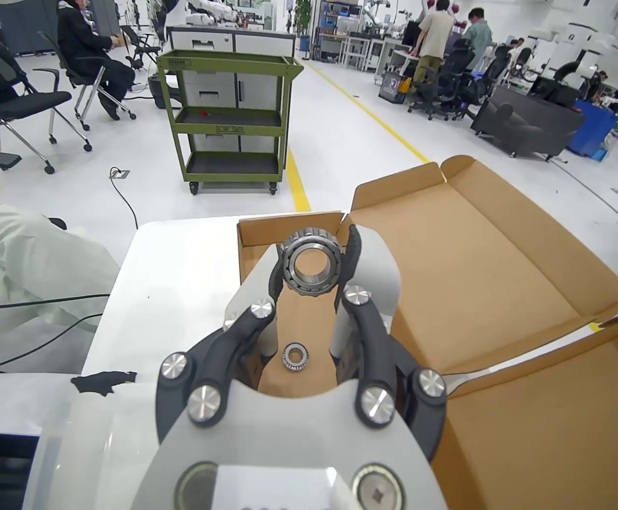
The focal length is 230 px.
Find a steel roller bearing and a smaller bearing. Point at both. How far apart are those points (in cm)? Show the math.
Steel roller bearing: pixel (311, 265), depth ≈ 44.3 cm
Smaller bearing: pixel (296, 357), depth ≈ 32.9 cm
Offset across the image ≈ 12.5 cm
Depth offset = 44.3 - 32.9 = 11.4 cm
Total distance = √(offset across the image² + depth offset²) = √(12.5² + 11.4²) = 16.9 cm
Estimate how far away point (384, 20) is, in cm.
409.6
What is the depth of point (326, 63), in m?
4.646
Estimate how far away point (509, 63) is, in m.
2.520
